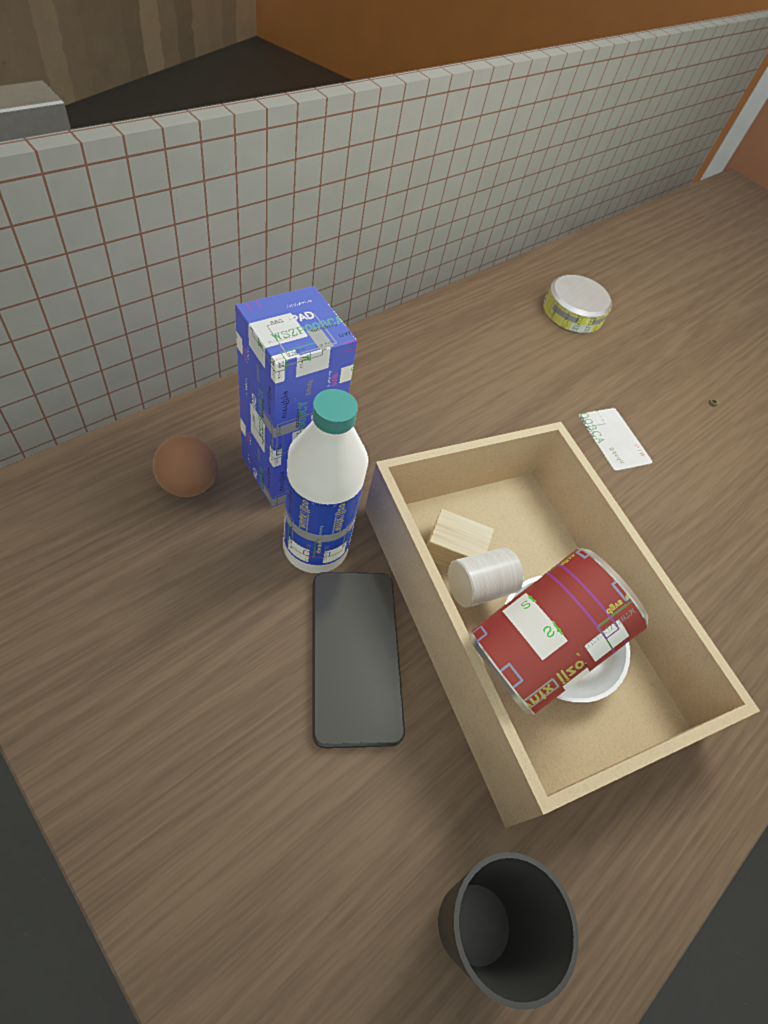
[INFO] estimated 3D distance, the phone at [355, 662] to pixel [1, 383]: 41.9 cm
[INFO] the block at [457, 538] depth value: 54.9 cm
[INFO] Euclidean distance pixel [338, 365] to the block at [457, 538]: 19.1 cm
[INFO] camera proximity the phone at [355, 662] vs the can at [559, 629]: The can
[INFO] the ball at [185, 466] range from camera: 52.5 cm
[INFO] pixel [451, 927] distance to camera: 35.2 cm
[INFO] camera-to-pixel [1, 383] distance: 56.2 cm
